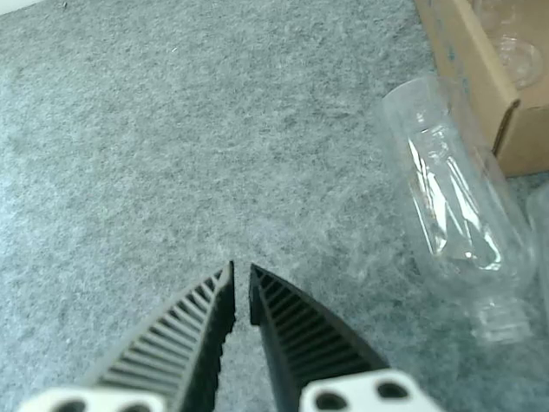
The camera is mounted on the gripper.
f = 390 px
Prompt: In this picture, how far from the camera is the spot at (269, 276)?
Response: 12.1 cm

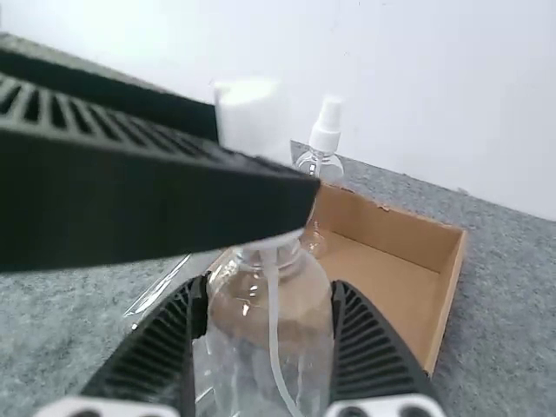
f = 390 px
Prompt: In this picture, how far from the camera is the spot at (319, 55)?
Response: 48.5 cm

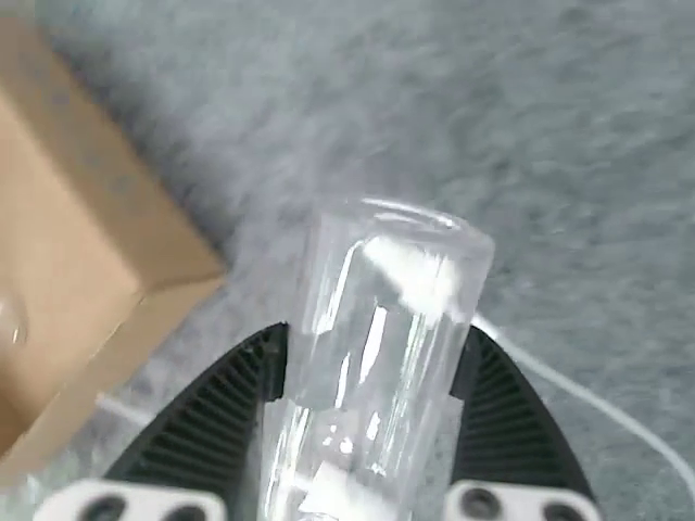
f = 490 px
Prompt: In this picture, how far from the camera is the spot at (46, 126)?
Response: 18.6 cm

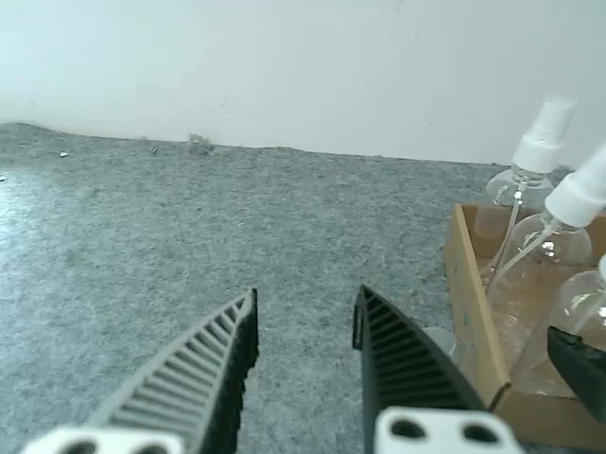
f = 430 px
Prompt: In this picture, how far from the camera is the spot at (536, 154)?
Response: 24.8 cm

